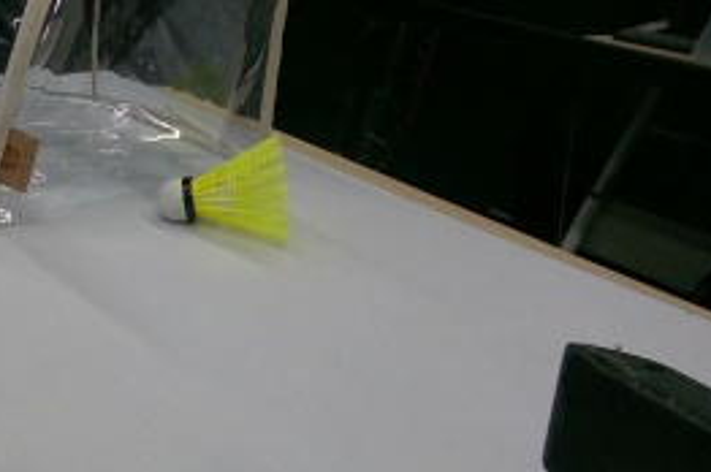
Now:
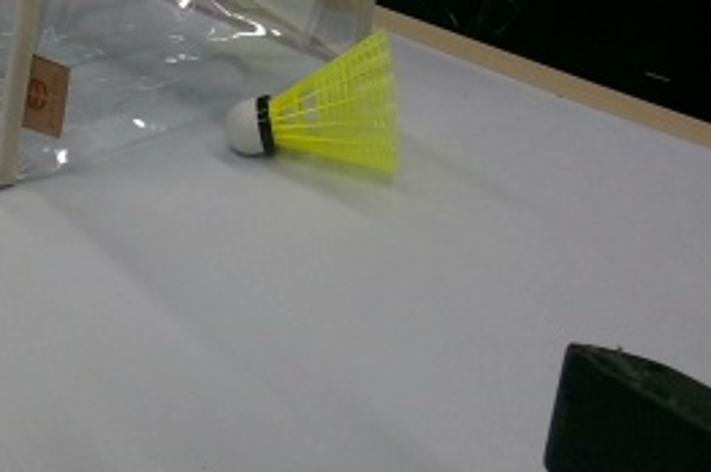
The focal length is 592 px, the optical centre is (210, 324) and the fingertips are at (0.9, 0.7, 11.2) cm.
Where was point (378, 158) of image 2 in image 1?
[274, 227]
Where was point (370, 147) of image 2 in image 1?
[268, 218]
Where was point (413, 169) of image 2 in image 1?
[301, 240]
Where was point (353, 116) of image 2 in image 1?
[255, 193]
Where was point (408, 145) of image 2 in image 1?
[296, 222]
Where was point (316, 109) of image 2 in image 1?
[227, 187]
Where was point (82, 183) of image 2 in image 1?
[41, 231]
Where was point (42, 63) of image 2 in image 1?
[17, 135]
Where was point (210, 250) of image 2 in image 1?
[146, 282]
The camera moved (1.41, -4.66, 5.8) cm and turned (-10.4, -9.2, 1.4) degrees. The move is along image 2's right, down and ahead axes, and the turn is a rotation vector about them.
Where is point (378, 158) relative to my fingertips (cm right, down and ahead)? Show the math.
Match in image 1: (274, 227)
Lens distortion: small
Without the rotation = (274, 227) rotated by (10.4, 9.2, -1.4) degrees = (375, 104)
Shift in y = 104 - 158 = -54 px
Pixels from centre = 104 - 324 = -220 px
Depth = (focal length × move down - pixels from centre × move ahead) / shift = (592 × (-4.66) - (-220) × 5.8) / (-54) = (-2758.72 - (-1276)) / (-54) = -1482.72 / (-54) = 27.5 cm
Right of the camera = (x - centre x) × depth / focal length = (378 - 210) × 27.5 / 592 = 7.8 cm
Down from the camera = (y - centre y) × depth / focal length = (158 - 324) × 27.5 / 592 = -7.7 cm
Offset = (right, down, depth) - fingertips = (7.8, -7.7, 27.5) - (0.9, 0.7, 11.2) = (6.9, -8.4, 16.3) cm
Would the fingertips close on that exact spot? no
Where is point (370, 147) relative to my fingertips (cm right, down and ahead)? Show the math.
Match in image 1: (268, 218)
Lens distortion: small
Without the rotation = (268, 218) rotated by (10.4, 9.2, -1.4) degrees = (368, 94)
Shift in y = 94 - 147 = -53 px
Pixels from centre = 94 - 324 = -230 px
Depth = (focal length × move down - pixels from centre × move ahead) / shift = (592 × (-4.66) - (-230) × 5.8) / (-53) = (-2758.72 - (-1334)) / (-53) = -1424.72 / (-53) = 26.9 cm
Right of the camera = (x - centre x) × depth / focal length = (370 - 210) × 26.9 / 592 = 7.3 cm
Down from the camera = (y - centre y) × depth / focal length = (147 - 324) × 26.9 / 592 = -8.0 cm
Offset = (right, down, depth) - fingertips = (7.3, -8.0, 26.9) - (0.9, 0.7, 11.2) = (6.4, -8.7, 15.7) cm
Would the fingertips close on that exact spot? no
